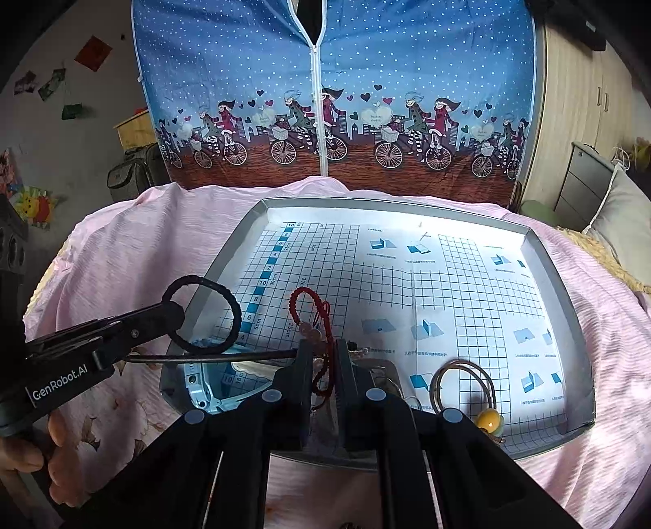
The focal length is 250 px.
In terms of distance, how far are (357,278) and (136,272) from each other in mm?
258

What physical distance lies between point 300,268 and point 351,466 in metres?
0.184

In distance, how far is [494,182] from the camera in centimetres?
73.7

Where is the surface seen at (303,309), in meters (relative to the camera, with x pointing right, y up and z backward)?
(-0.016, -0.023, -0.219)

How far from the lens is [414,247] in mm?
259

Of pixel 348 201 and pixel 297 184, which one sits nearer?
pixel 348 201

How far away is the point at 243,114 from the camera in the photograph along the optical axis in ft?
2.308

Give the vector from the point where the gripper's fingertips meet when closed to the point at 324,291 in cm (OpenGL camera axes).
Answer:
(0.1, 3.0, -10.0)

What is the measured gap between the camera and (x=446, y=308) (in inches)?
8.08

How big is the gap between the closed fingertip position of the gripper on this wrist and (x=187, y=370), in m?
0.095

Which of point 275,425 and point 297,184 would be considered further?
point 297,184

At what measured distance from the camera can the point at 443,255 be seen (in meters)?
0.248

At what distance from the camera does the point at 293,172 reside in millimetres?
859

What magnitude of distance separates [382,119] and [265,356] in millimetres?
778

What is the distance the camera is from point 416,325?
198 mm

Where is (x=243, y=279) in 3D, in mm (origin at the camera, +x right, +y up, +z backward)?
(-79, 4, -246)

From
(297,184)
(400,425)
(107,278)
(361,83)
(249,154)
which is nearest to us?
(400,425)

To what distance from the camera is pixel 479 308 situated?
0.660 feet

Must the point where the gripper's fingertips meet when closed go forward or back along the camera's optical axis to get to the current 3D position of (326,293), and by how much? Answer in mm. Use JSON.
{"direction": "forward", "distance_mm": 98}

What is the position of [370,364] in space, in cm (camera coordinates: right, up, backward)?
(3.1, -5.2, -15.2)

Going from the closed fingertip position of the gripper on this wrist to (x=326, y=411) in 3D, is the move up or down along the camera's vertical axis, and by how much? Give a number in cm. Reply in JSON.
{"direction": "down", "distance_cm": 5.0}

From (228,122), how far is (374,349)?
0.920 metres

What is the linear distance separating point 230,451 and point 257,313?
169mm

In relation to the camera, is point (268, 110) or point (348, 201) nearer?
point (348, 201)

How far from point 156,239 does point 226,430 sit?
0.306m

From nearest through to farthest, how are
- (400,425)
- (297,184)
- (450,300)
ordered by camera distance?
(400,425) < (450,300) < (297,184)

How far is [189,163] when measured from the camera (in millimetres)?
881
